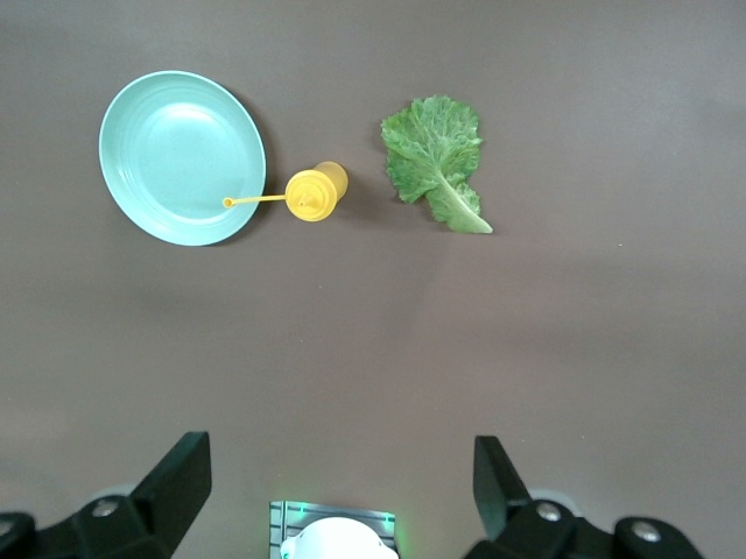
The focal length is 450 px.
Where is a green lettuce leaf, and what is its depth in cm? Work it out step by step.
Location: (431, 139)
Opposite edges: (426, 98), (442, 222)
Size in the image = sqrt((442 - 426)^2 + (222 - 98)^2) = 125 px
Real size: about 14.1 cm
Depth = focal length * real size / size in the image = 450 * 14.1 / 125 = 50.8 cm
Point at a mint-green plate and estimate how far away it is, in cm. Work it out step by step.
Location: (180, 144)
Opposite edges: (182, 72), (182, 243)
Size in the image = 243 - 72 = 171 px
Real size: about 19.7 cm
Depth = focal length * real size / size in the image = 450 * 19.7 / 171 = 51.8 cm
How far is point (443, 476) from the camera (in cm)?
67.3
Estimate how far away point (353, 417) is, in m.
0.649
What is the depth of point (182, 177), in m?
0.550
